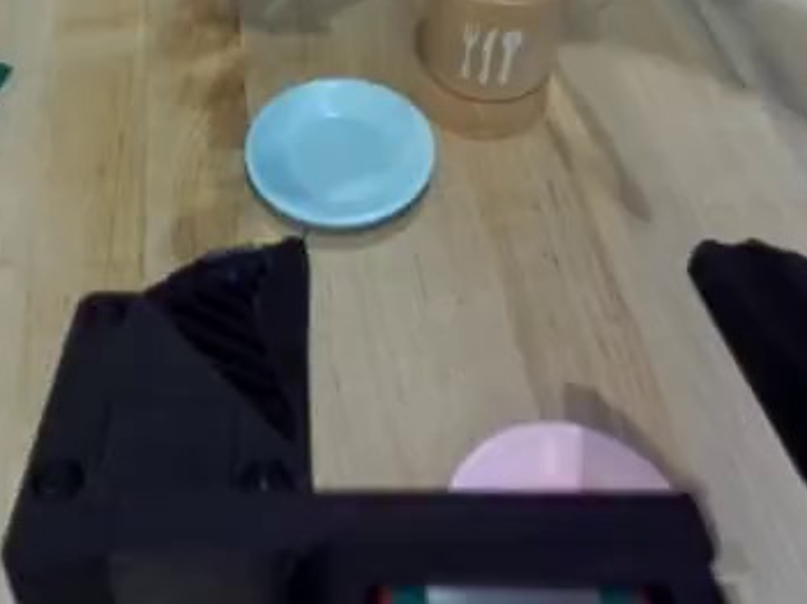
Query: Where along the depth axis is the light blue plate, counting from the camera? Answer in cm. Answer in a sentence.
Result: It's about 36.3 centimeters away.
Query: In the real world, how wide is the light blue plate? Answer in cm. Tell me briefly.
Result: 7.9 centimeters
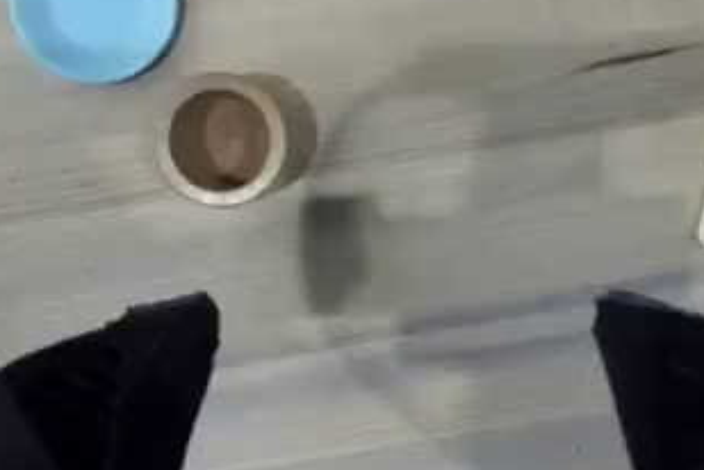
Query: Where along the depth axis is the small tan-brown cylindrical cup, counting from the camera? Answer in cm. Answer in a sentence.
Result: It's about 38.3 centimeters away.
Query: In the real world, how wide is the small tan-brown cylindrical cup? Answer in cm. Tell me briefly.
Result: 7.5 centimeters
